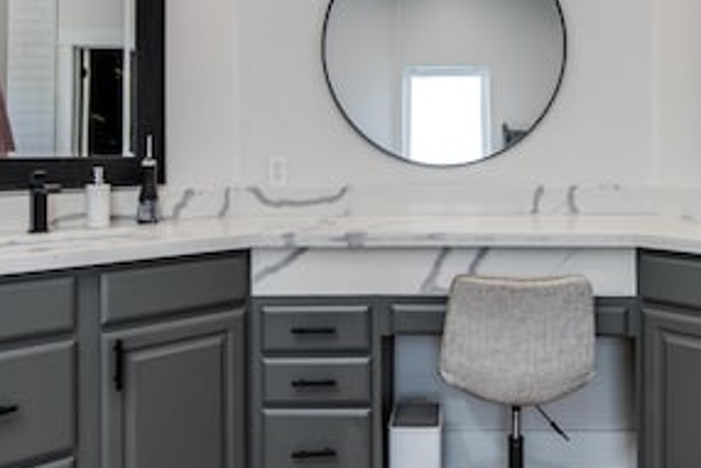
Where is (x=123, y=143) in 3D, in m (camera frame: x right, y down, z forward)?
(-0.78, -0.33, 2.68)

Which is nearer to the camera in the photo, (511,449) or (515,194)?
(511,449)

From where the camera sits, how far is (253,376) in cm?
237

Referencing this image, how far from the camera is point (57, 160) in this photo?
8.37ft

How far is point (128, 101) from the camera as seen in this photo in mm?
2671

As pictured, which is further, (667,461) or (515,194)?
(515,194)

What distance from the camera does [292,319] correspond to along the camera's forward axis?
7.69 feet

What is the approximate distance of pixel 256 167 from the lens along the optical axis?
2.89 metres

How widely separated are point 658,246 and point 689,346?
0.99 feet

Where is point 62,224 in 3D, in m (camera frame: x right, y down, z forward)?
(-0.92, -0.05, 2.56)

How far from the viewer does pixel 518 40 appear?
2.73 metres

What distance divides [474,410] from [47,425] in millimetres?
1491

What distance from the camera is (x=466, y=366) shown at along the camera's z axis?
82.6 inches

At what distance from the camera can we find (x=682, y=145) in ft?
8.60

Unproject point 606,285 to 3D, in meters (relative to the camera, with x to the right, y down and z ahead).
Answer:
(0.80, 0.16, 2.22)

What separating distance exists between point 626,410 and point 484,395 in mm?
991

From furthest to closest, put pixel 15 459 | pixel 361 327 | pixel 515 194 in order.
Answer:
pixel 515 194 > pixel 361 327 > pixel 15 459

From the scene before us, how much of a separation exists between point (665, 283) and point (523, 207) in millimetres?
761

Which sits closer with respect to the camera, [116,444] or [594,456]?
[116,444]

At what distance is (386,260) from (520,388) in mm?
566

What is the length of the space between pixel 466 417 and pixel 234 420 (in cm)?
95

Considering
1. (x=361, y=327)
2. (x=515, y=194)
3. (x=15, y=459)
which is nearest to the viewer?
(x=15, y=459)

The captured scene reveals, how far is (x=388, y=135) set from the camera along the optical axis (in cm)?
284
